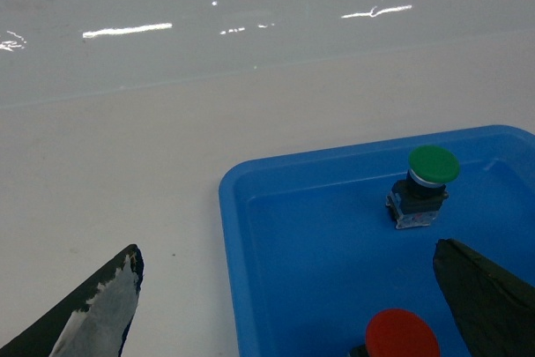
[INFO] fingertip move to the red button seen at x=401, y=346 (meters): right 0.07, then down 0.10, then forward 0.04
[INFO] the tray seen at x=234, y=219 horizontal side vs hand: left
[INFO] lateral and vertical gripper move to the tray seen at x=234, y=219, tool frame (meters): left 0.03, then down 0.11
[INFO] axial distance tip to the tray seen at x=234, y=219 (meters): 0.16
